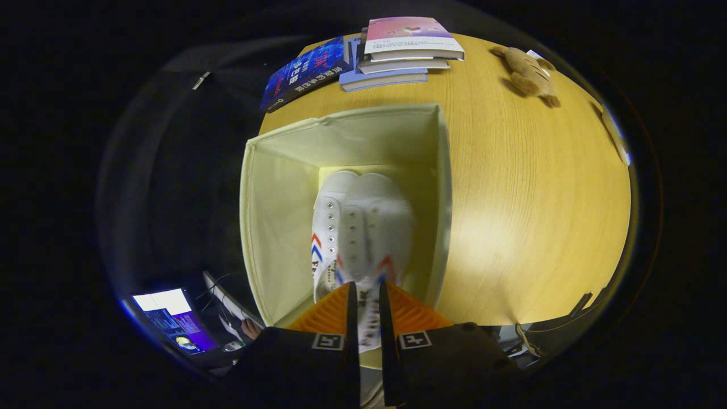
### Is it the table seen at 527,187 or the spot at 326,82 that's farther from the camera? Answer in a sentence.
As for the table seen at 527,187 and the spot at 326,82, the farther away is the spot at 326,82.

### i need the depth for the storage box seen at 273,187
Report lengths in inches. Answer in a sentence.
From the lens, the storage box seen at 273,187 is about 8.2 in away.

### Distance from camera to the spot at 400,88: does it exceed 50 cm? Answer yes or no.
No.

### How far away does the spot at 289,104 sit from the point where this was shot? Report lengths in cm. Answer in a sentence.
The camera is separated from the spot at 289,104 by 36.2 cm.

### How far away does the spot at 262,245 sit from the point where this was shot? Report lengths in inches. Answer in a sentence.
From where the picture was taken, the spot at 262,245 is about 7.6 in away.

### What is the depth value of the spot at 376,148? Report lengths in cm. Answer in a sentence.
In camera coordinates, the spot at 376,148 has a depth of 19.9 cm.

